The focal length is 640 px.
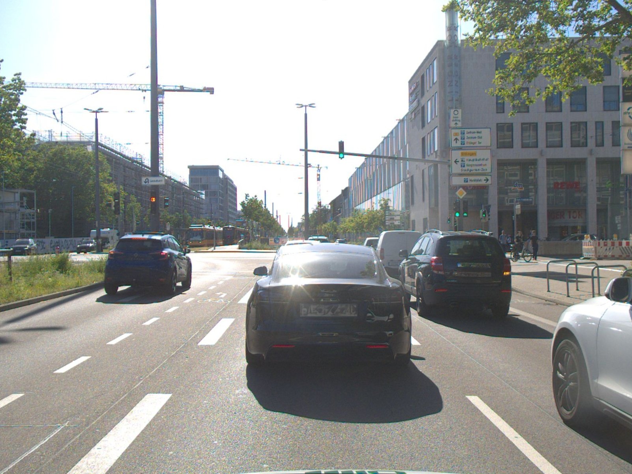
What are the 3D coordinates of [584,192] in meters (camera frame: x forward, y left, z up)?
(69.34, -29.36, 4.58)

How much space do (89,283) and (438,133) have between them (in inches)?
2093

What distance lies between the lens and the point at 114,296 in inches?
648

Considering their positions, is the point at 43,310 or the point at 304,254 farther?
the point at 43,310

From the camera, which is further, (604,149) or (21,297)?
(604,149)

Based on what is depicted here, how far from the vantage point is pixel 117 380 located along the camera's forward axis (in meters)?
6.95

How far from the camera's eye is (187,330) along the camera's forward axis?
1078 cm

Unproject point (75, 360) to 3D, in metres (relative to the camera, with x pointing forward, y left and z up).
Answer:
(8.16, 3.07, -1.50)

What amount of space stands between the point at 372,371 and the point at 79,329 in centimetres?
581

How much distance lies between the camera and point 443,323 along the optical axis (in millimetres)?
11900

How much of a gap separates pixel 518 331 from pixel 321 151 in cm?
2241

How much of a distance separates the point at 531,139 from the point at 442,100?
10.0m

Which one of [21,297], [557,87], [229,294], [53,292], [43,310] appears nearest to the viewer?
[43,310]

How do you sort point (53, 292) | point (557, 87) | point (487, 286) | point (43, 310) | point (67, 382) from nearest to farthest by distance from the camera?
point (67, 382) < point (487, 286) < point (43, 310) < point (53, 292) < point (557, 87)

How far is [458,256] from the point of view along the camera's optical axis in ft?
40.1

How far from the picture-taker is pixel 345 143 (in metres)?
31.9

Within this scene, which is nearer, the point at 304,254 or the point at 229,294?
the point at 304,254

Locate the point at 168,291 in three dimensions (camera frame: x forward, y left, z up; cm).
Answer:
(1662, 383, -135)

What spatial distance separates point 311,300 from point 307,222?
6092cm

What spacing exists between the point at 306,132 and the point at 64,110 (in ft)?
124

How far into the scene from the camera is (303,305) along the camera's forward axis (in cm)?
673

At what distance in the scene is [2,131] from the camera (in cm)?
1679

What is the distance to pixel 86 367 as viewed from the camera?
7657 mm
